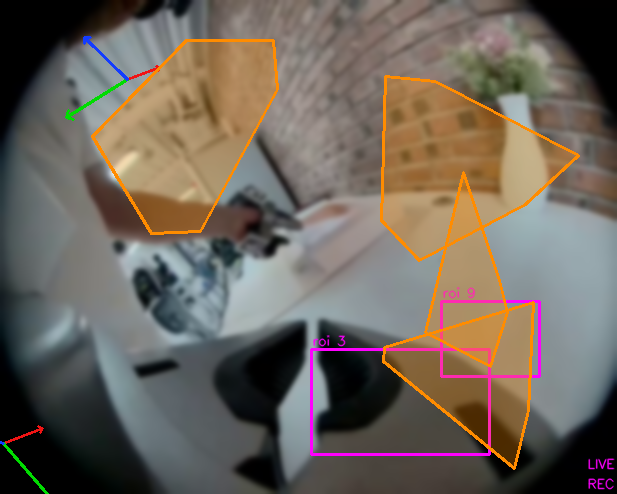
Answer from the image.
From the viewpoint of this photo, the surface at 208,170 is 938mm away.
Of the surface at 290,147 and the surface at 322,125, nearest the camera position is the surface at 322,125.
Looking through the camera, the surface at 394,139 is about 361mm away.
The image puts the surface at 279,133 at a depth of 842mm.
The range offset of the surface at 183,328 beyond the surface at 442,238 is 1181mm.
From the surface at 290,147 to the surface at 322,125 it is 378mm.
